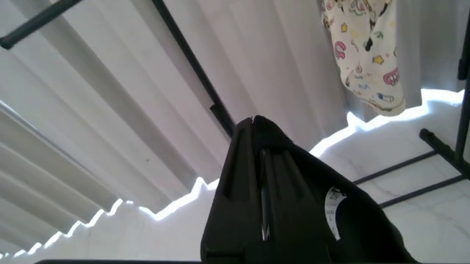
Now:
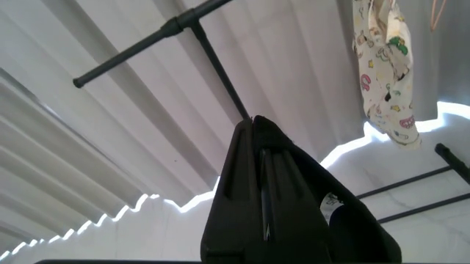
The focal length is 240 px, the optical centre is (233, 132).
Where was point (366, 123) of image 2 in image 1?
[349, 113]
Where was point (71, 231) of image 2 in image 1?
[38, 245]
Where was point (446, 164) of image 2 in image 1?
[431, 149]
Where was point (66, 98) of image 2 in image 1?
[21, 86]
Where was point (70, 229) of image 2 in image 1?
[36, 243]
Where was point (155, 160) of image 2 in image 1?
[126, 157]
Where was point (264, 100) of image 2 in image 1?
[239, 86]
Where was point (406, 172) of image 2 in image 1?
[391, 160]
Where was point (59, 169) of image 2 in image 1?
[22, 172]
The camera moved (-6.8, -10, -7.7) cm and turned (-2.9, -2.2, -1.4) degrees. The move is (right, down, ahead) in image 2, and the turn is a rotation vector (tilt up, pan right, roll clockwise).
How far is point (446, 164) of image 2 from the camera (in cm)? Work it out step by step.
Same point in image 1: (431, 149)
Lens distortion: small
Without the rotation = (431, 149) rotated by (2.9, 2.2, 1.4) degrees = (446, 142)
Shift in y = 142 − 164 = -22 px
Pixels from centre = 142 − 132 = 10 px
Depth = (focal length × move down − pixels from centre × move ahead) / shift = (240 × (-10) − 10 × (-7.7)) / (-22) = (-2400 − (-77)) / (-22) = -2323 / (-22) = 105.6 cm
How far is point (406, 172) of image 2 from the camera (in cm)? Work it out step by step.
Same point in image 1: (391, 160)
Lens distortion: small
Without the rotation = (391, 160) rotated by (2.9, 2.2, 1.4) degrees = (403, 152)
Shift in y = 152 − 172 = -20 px
Pixels from centre = 152 − 132 = 20 px
Depth = (focal length × move down − pixels from centre × move ahead) / shift = (240 × (-10) − 20 × (-7.7)) / (-20) = (-2400 − (-154)) / (-20) = -2246 / (-20) = 112.3 cm
